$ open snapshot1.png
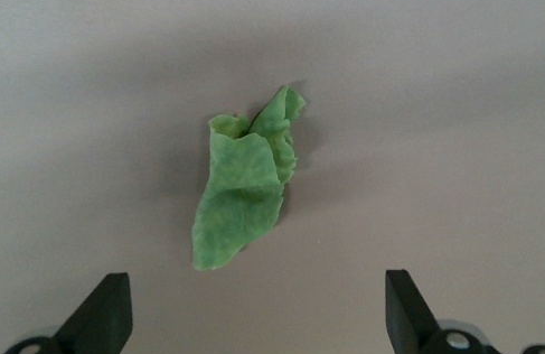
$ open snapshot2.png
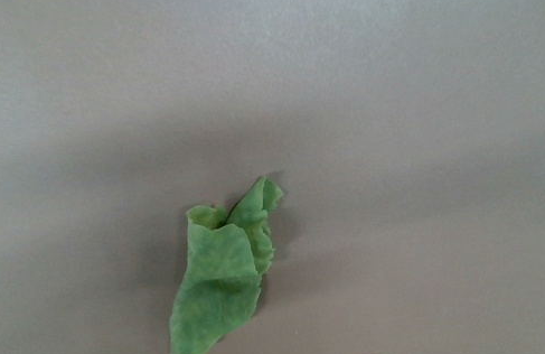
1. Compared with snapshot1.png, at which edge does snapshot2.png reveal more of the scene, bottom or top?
top
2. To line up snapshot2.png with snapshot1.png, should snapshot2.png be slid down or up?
up
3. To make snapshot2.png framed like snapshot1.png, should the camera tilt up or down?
down
